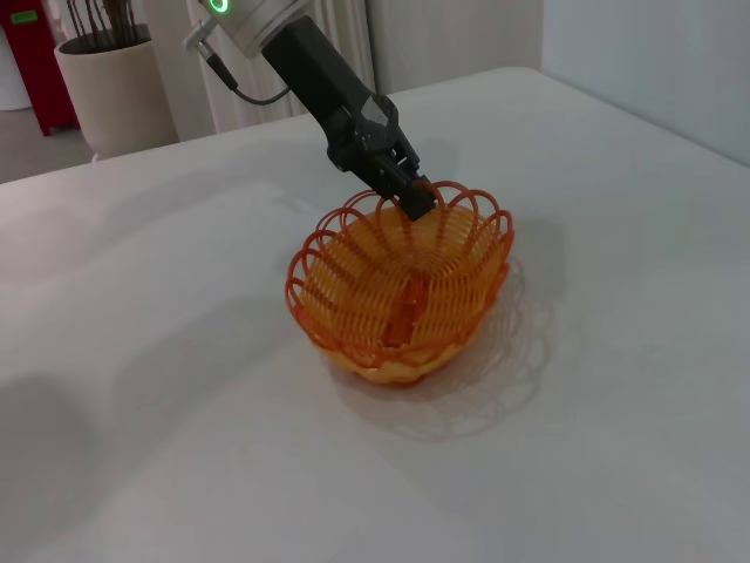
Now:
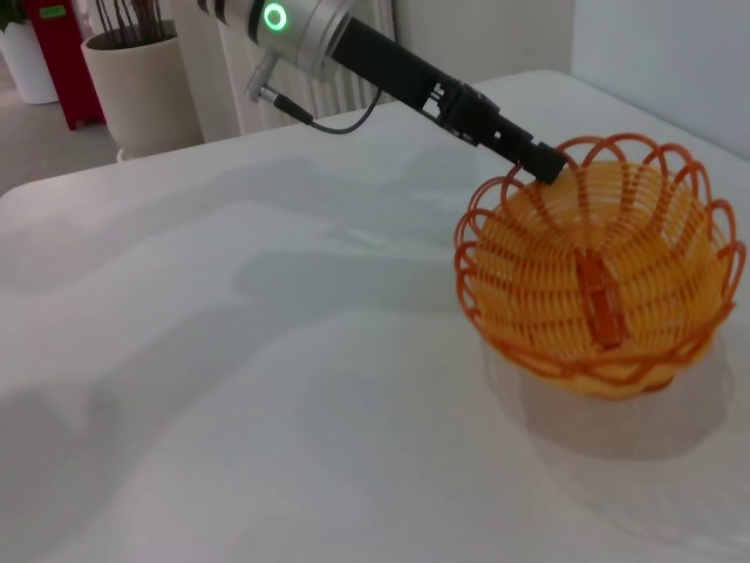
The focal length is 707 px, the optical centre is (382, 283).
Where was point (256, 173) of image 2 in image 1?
[233, 169]
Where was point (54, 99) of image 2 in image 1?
[27, 105]
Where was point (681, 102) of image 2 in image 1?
[646, 94]
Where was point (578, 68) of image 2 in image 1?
[548, 64]
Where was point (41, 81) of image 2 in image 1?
[14, 87]
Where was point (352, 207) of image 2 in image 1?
[328, 200]
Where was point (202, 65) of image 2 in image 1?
[176, 67]
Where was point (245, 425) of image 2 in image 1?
[227, 409]
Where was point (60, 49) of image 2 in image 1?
[32, 55]
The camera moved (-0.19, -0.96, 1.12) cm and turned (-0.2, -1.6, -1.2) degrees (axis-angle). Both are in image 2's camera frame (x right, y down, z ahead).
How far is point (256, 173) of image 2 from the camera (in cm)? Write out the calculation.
In image 1: (233, 169)
Lens distortion: small
With the camera's turn undone = (233, 169) rotated by (0.2, 1.6, 1.2) degrees = (256, 164)
Disparity in y = 164 − 173 = -9 px, too small to triangulate
Depth by eye ≈ 62.9 cm
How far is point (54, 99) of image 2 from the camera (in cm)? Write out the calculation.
In image 1: (27, 105)
Lens distortion: small
With the camera's turn undone = (27, 105) rotated by (0.2, 1.6, 1.2) degrees = (55, 98)
Disparity in x = 55 − 54 = 1 px, too small to triangulate
Depth by eye ≈ 274.6 cm
